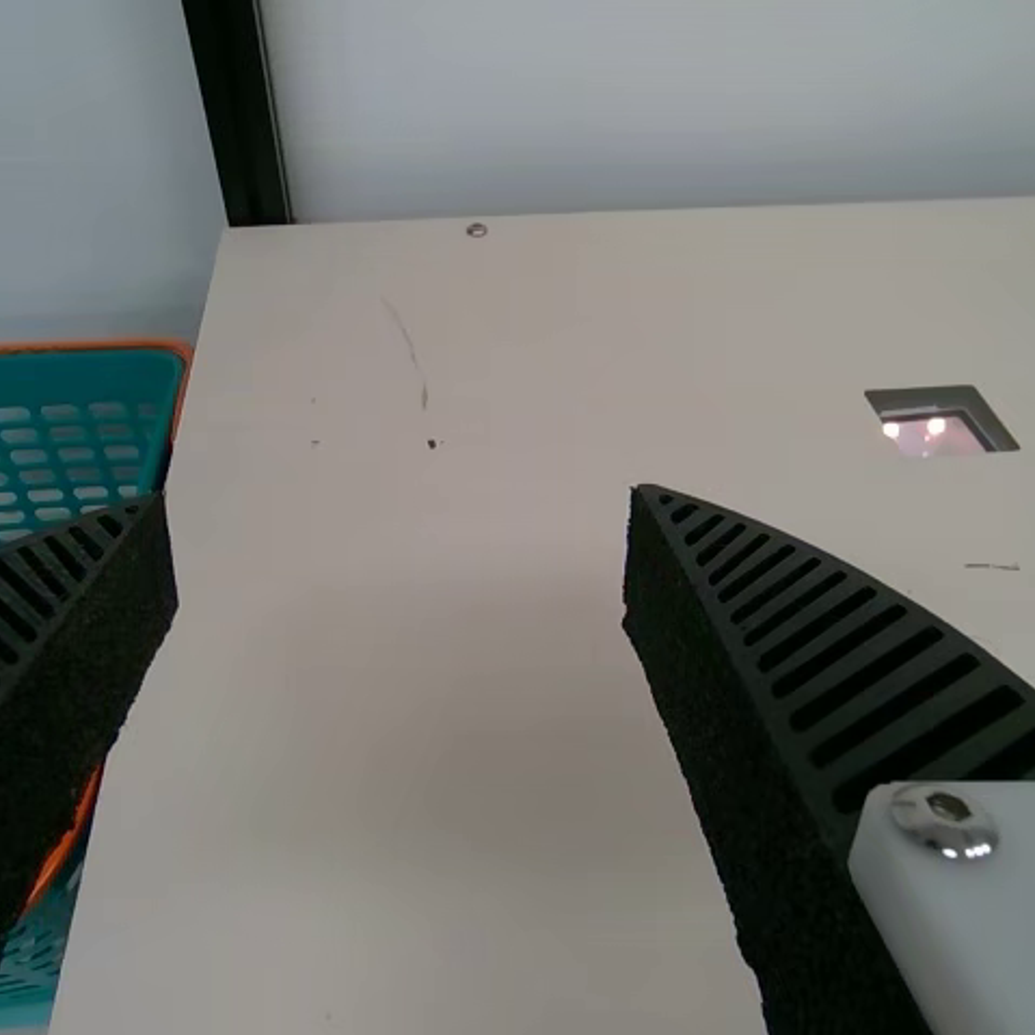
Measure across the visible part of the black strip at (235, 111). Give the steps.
Physical span ~ 4.2 cm
Edge pixels: (206, 118), (273, 104)
Apparent span = sqrt((273 - 206)**2 + (118 - 104)**2) = 68 px
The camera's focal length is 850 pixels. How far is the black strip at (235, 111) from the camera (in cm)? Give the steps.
Distance = focal length * physical span / apparent span = 850 * 4.2 / 68 = 52.5 cm
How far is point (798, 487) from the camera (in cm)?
40.3
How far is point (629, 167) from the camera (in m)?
0.600
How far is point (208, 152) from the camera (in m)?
0.568
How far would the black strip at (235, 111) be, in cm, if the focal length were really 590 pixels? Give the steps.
Distance = focal length * physical span / apparent span = 590 * 4.2 / 68 = 36.4 cm
